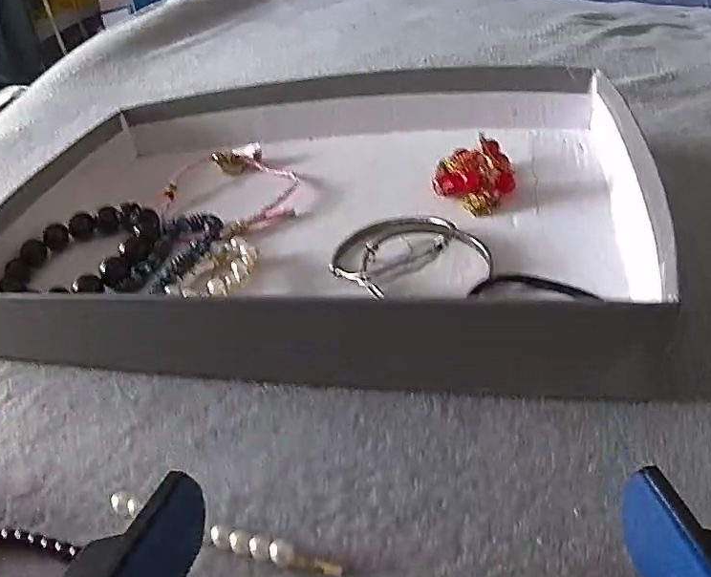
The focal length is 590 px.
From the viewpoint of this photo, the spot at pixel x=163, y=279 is 220 millimetres away.
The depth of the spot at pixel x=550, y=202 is 236 millimetres.
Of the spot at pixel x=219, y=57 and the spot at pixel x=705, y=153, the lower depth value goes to the spot at pixel x=705, y=153.
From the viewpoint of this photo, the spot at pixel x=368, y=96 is 308 millimetres away.
